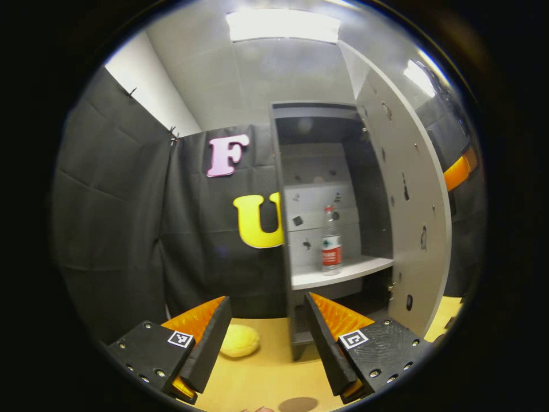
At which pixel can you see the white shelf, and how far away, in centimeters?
[342, 272], 48.8 centimeters

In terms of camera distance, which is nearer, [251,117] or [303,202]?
[303,202]

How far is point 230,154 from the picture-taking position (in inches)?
44.30

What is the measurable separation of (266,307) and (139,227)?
34.22 inches

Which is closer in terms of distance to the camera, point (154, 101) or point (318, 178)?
point (318, 178)

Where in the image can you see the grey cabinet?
[289, 241]

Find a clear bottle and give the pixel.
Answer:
(331, 240)

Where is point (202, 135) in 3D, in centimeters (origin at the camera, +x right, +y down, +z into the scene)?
(-55.1, -62.2, 122.4)

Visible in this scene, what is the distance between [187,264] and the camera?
2.881ft

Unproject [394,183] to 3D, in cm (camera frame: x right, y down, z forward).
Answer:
(37.5, -7.8, 47.2)

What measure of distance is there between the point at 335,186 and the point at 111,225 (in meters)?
1.128

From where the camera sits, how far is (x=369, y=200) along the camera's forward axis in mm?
657

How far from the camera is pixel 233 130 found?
122.1 centimetres

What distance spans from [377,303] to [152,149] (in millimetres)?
1653

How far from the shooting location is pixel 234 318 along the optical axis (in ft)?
2.585

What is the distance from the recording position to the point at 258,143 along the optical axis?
1.164m

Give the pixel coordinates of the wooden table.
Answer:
(274, 372)

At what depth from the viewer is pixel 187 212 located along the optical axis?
987 millimetres

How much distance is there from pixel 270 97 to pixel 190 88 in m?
1.170

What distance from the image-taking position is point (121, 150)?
740 millimetres

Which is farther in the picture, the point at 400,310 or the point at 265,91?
the point at 265,91
